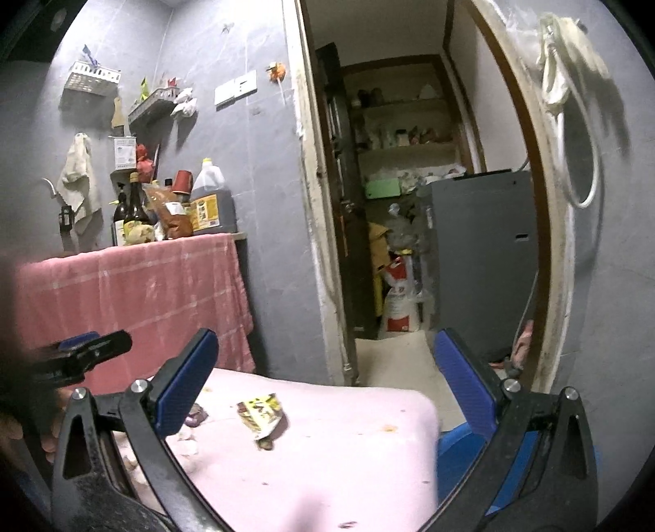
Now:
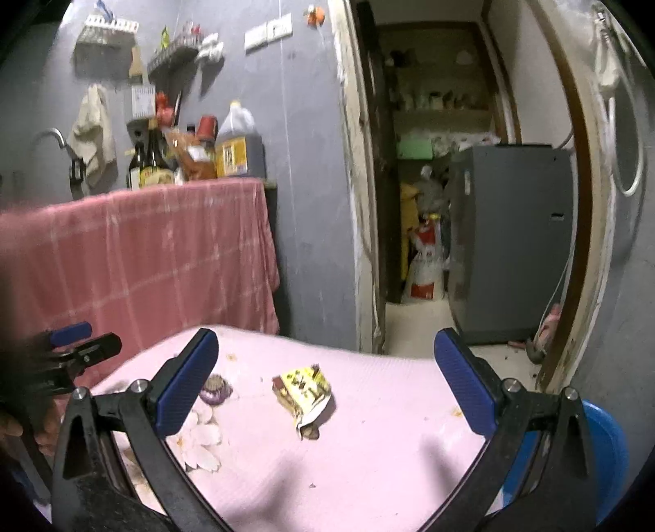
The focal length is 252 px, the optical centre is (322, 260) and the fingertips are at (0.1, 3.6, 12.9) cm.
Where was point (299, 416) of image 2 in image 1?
[257, 432]
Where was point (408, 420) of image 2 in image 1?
[346, 434]
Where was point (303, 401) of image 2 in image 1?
[261, 420]
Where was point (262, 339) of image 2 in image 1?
[234, 375]
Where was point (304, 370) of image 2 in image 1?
[262, 397]
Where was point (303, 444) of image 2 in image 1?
[260, 453]
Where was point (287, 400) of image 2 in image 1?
[248, 420]
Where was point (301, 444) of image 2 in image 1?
[258, 453]
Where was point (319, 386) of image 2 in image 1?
[272, 409]
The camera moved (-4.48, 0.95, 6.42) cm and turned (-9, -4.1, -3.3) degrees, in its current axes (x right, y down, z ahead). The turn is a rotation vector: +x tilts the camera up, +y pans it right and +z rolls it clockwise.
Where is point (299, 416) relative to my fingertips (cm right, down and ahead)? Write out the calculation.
Same point in image 1: (257, 432)
Lens distortion: too large to triangulate
Depth ≈ 19.3 cm
Right of the camera ≈ -2.1 cm
Down from the camera ≈ 14.0 cm
Offset = (right, down, depth) − fingertips = (-2.1, 14.0, 19.3) − (0.1, 3.6, 12.9) = (-2.2, 10.4, 6.4) cm
Between the fingers? no
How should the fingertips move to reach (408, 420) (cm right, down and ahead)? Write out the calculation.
Same point in image 1: (346, 434)
Lens distortion: too large to triangulate
Depth ≈ 18.2 cm
Right of the camera ≈ 7.7 cm
Down from the camera ≈ 14.3 cm
Offset = (right, down, depth) − fingertips = (7.7, 14.3, 18.2) − (0.1, 3.6, 12.9) = (7.6, 10.7, 5.3) cm
Between the fingers? no
